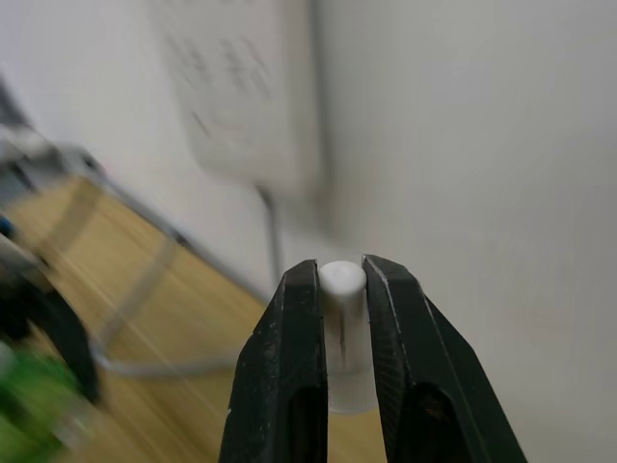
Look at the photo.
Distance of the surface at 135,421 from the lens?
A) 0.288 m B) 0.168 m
A)
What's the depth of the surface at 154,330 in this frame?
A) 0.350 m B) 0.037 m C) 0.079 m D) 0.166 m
A)
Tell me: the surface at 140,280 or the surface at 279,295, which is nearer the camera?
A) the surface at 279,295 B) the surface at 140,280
A)
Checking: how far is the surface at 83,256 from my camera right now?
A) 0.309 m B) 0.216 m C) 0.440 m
C)
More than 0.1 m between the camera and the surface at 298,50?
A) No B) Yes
B)
